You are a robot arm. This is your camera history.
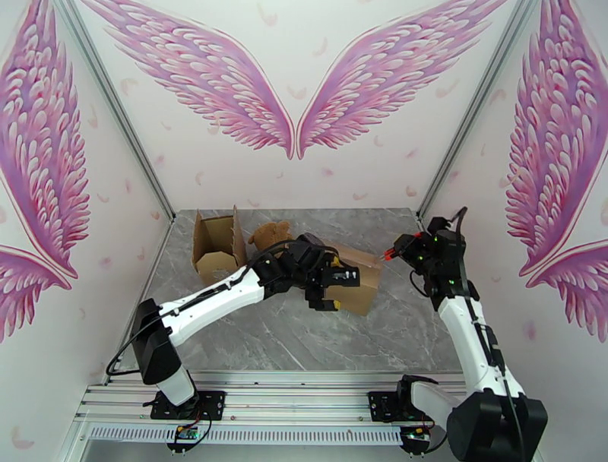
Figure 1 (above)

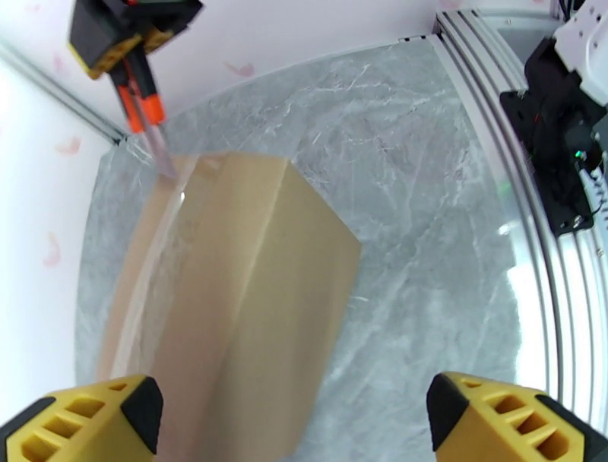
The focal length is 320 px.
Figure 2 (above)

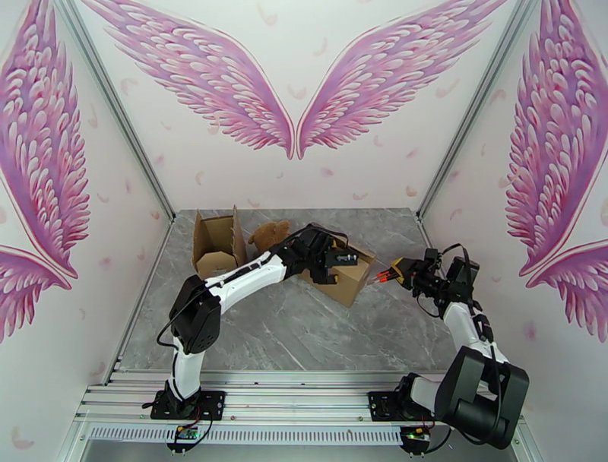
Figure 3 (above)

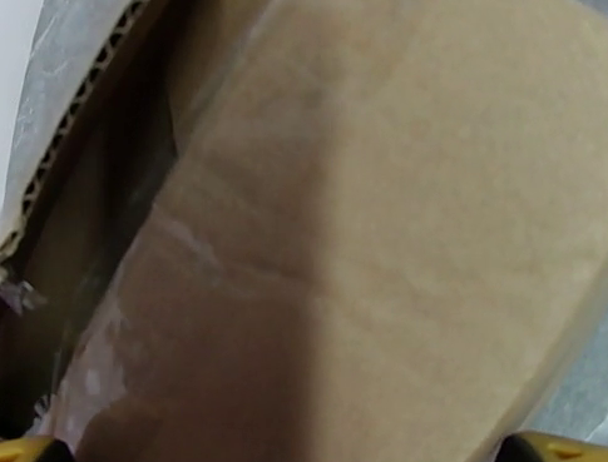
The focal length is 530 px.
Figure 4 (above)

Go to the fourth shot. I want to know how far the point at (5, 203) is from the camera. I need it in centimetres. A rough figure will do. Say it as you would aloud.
forty-six centimetres
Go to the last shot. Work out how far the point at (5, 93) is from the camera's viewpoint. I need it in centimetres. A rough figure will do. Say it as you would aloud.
forty-six centimetres
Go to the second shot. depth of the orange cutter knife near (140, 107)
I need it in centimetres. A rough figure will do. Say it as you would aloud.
eighteen centimetres
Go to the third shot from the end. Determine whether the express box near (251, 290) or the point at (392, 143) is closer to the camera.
the express box near (251, 290)
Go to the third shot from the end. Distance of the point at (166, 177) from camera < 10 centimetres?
no
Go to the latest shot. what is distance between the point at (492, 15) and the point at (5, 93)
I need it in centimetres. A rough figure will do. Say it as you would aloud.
fifty-three centimetres
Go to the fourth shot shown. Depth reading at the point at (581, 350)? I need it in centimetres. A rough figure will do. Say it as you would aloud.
twenty-one centimetres
